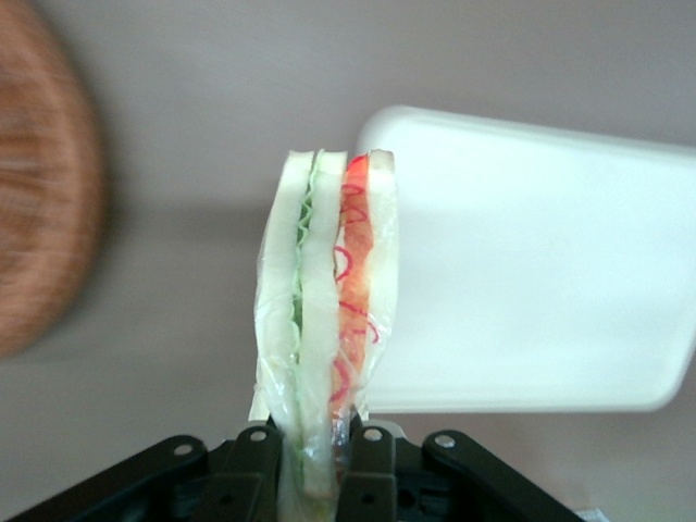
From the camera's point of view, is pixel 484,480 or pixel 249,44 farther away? pixel 249,44
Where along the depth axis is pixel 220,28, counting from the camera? ~28.6 centimetres
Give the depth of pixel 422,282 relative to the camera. ~37.1 centimetres
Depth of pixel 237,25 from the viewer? ~28.7 centimetres
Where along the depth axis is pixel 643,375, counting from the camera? ~45.4 centimetres
